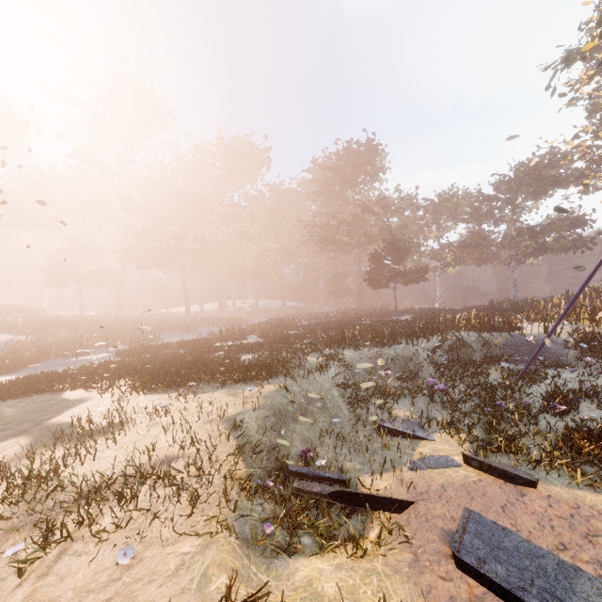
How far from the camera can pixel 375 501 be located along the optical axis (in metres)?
4.83

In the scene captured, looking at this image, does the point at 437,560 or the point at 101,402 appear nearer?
the point at 437,560

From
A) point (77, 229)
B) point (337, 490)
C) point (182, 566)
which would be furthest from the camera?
point (77, 229)

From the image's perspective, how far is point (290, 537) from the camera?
456cm

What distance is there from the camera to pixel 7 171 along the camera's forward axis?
132 feet

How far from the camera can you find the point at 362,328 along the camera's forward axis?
20.6 meters

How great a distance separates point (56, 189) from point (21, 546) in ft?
161

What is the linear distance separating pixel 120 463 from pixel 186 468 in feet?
4.78

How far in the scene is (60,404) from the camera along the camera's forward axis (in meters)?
10.0

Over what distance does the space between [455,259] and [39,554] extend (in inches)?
2140

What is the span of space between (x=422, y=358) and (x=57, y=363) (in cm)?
2228

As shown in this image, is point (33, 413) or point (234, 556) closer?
point (234, 556)

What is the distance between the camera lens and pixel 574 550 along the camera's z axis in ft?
12.9

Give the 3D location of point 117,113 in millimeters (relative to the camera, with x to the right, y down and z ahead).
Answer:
(-29879, -30490, 48906)

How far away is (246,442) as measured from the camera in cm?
587

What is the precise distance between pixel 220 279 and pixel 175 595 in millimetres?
59648

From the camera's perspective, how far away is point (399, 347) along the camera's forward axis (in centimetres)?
1421

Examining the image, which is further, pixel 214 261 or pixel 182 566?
pixel 214 261

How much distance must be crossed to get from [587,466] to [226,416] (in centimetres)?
743

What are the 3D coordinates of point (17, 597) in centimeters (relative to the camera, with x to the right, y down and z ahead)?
(-356, 372, 378)

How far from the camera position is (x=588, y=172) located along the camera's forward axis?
49.3 ft

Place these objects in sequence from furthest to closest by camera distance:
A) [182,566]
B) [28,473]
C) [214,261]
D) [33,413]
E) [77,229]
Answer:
[77,229], [214,261], [33,413], [28,473], [182,566]

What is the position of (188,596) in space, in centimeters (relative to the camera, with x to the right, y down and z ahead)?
(-129, 339, 345)
